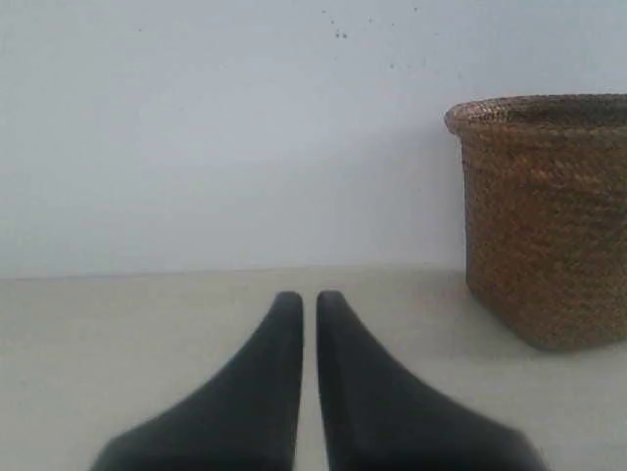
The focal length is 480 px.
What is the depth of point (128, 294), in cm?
65.6
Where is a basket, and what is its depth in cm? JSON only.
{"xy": [544, 216], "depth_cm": 46.2}
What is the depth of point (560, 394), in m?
0.443
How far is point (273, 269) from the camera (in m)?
0.720
